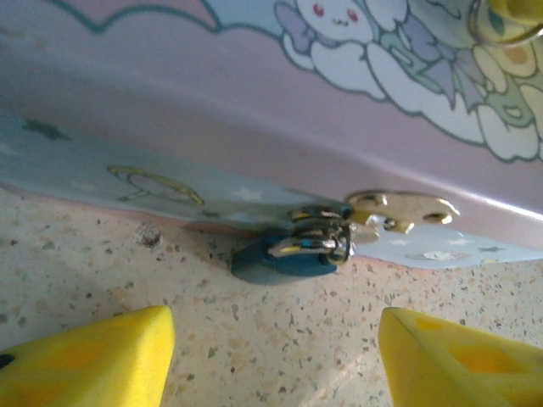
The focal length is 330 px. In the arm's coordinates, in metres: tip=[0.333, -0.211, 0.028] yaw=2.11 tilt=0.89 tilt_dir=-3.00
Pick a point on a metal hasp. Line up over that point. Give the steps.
Metal hasp: at (323, 239)
Spot straight below the gripper: (254, 323)
Gap right in the image ~ -0.001 m
Gap up in the image ~ 0.019 m
Image right, in the arm's axes = (cos(yaw), sin(yaw)) = (cos(2.11), sin(2.11)) = (-0.513, 0.858)
Image up, in the arm's axes = (-sin(yaw), cos(yaw)) = (-0.858, -0.513)
Move = gap right * image right + gap up * image up = -0.001 * (-0.513, 0.858) + 0.019 * (-0.858, -0.513) = (-0.016, -0.011) m
Target = tip + move = (0.333, -0.211) + (-0.016, -0.011) = (0.317, -0.222) m
Length of the move = sqrt((-0.016)**2 + (-0.011)**2) = 0.019 m
Lined up before moving (within 0.02 m)? 0.019 < 0.02, so yes
